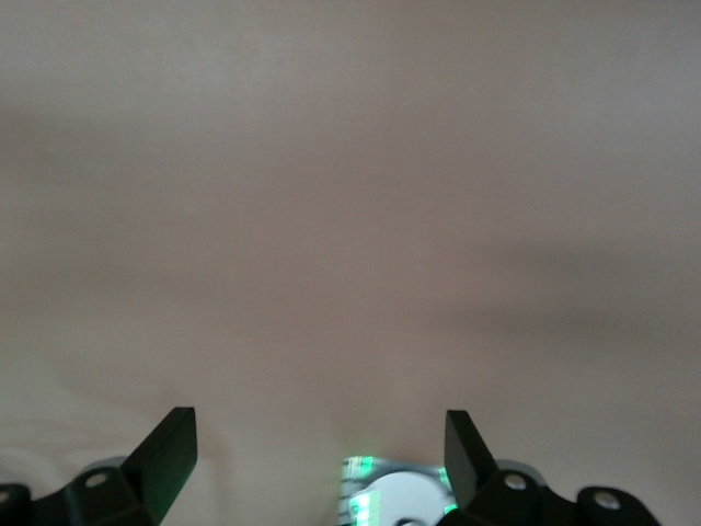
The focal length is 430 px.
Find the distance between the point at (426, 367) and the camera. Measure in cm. 65.5
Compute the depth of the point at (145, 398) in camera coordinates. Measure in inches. 28.6
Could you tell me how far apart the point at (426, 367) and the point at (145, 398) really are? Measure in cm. 48.3
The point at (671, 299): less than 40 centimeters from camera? No.
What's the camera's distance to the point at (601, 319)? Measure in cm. 60.5
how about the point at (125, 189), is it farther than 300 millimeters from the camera Yes.
